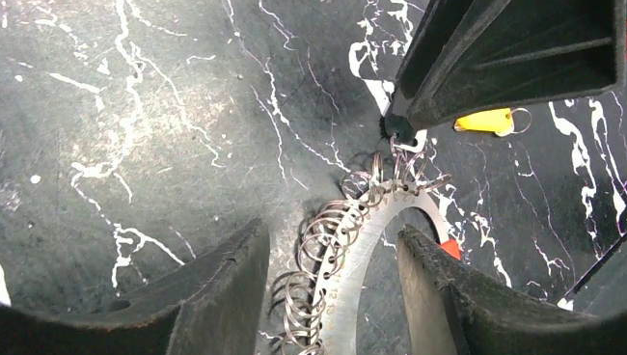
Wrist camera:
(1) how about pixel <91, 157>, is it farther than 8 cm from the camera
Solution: yes
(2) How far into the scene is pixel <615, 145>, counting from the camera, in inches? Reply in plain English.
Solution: Along the camera's viewing axis, pixel <615, 145> is 13.0 in out.
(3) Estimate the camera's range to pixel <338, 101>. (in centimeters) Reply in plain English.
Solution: In this image, the depth of pixel <338, 101> is roughly 22.3 cm.
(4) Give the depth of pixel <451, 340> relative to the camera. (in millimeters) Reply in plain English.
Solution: The estimated depth of pixel <451, 340> from the camera is 74 mm.
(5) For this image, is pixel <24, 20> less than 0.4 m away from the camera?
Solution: yes
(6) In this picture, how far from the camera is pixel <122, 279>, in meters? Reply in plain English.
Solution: Along the camera's viewing axis, pixel <122, 279> is 0.173 m out.
